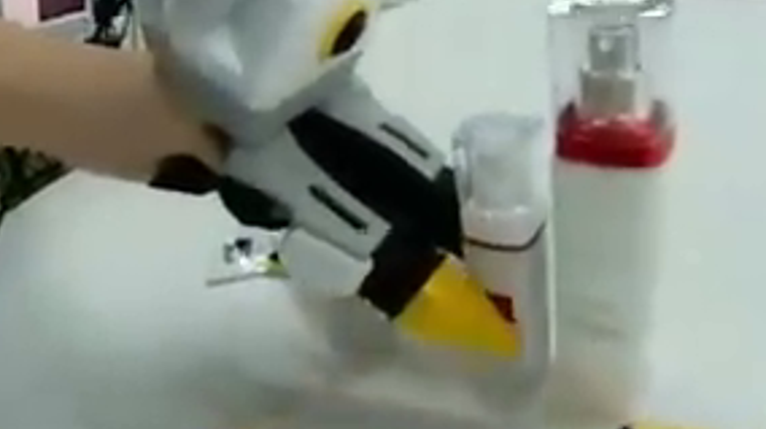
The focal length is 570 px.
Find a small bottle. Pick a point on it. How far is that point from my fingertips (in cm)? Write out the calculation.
Where the fingertips would meet: at (491, 416), depth ~ 12.8 cm
Small bottle: at (616, 136), depth ~ 16.6 cm
Forward = object depth - fingertip depth = 16.6 - 12.8 = 3.8 cm
Right of the fingertips ~ 4.1 cm
Down from the fingertips ~ -7.0 cm
Distance = sqrt(forward**2 + right**2 + down**2) = sqrt(3.8**2 + 4.1**2 + (-7.0)**2) = 9.0 cm
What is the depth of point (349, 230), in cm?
20.1
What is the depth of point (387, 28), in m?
0.906
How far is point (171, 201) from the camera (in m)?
0.457
